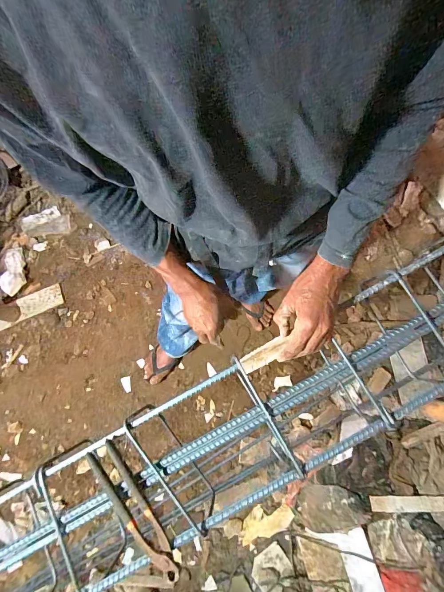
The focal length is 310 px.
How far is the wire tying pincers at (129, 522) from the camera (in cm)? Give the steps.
Endpoints: (111, 441), (153, 587)
Physical span ≈ 23.2 cm
Span in the image = sqrt((153 - 111)^2 + (587 - 441)^2) = 152 px
Distance = focal length * physical span / span in the image = 310 * 23.2 / 152 = 47.3 cm
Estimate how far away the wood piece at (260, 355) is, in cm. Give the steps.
Endpoints: (241, 366), (286, 340)
Physical span ≈ 8.4 cm
Span in the image = sqrt((286 - 241)^2 + (366 - 340)^2) = 52 px
Distance = focal length * physical span / span in the image = 310 * 8.4 / 52 = 50.1 cm
